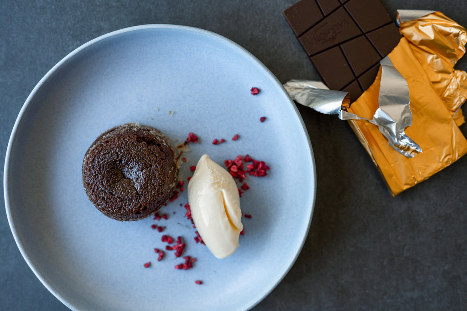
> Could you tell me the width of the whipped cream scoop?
1.3 inches
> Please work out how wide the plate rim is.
8.6 inches
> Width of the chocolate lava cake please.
2.7 inches
